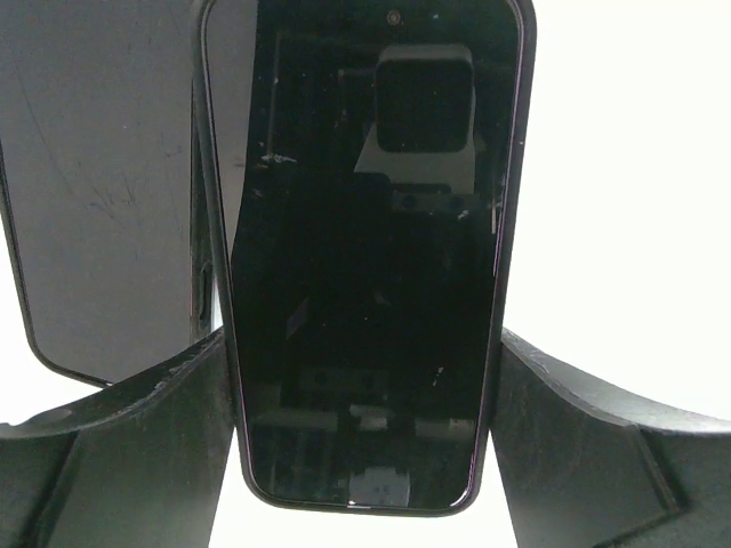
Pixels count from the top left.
Which lies at a shorter distance from the camera: the black phone at pixel 366,252 or the spot at 336,529? The nearer one is the black phone at pixel 366,252.
please estimate depth for the spot at 159,309
No need to be exact. 16 cm from the camera.
Depth estimate for the spot at 37,345, please. No need to be exact. I'd estimate 18 cm.
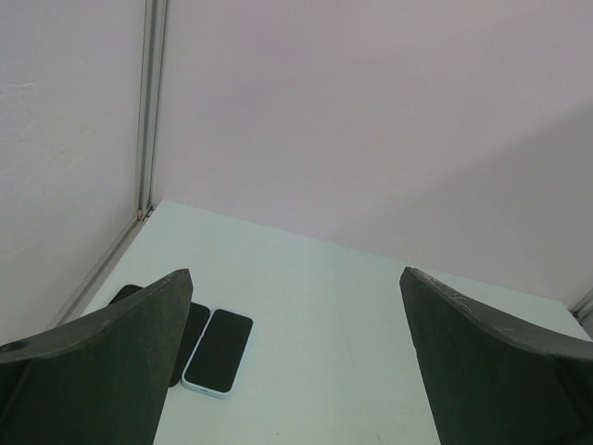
Which lies at a shorter distance from the camera: the spot at 236,162 or the light case at pixel 219,350? The nearer one is the light case at pixel 219,350.
please estimate depth for the spot at 280,90
No need to be exact. 70 cm from the camera.
Depth estimate for the spot at 421,43, please. No need to be exact. I'd estimate 65 cm.
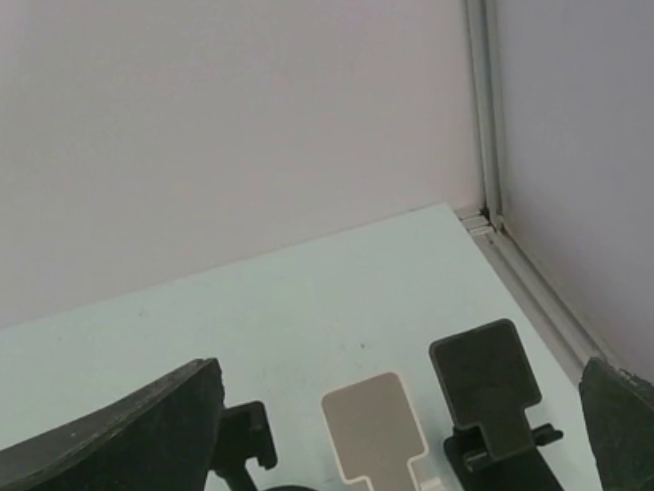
Which lies at a shorter distance from the camera: the spot at 42,314 or the black folding stand at pixel 500,432? The nearer one is the black folding stand at pixel 500,432.
please estimate depth for the white stand at pixel 388,480
No need to be exact. 42 cm from the camera.
Depth estimate for the spot at 123,72, please. No need to be exact. I'd estimate 71 cm.
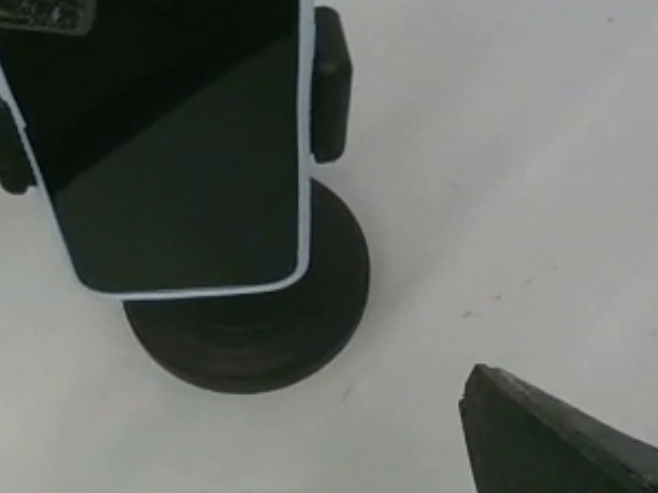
Which lies at a shorter distance from the camera: the spot at 275,108 or the spot at 628,421? The nearer one is the spot at 275,108.
please estimate depth for the phone at pixel 169,66
No need to be exact. 20 cm from the camera.
Depth estimate for the spot at 494,79, please. No need to be exact. I'd estimate 45 cm.
